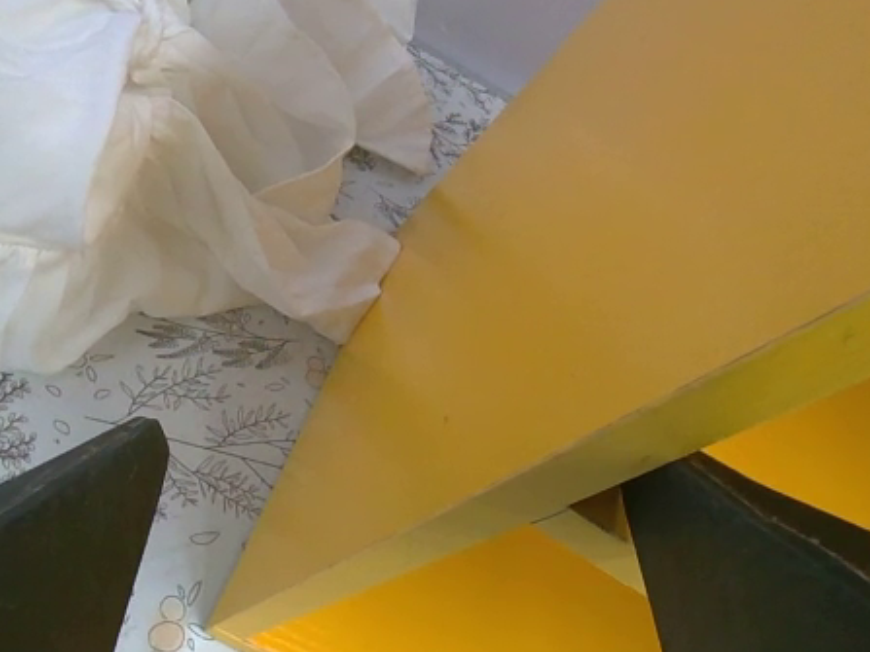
Please say whether the white cloth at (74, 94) lies to the right of the robot's hand. Return JSON.
Answer: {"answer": false}
Say the depth of the white cloth. Give it in inches. Return JSON.
Answer: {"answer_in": 9.4}
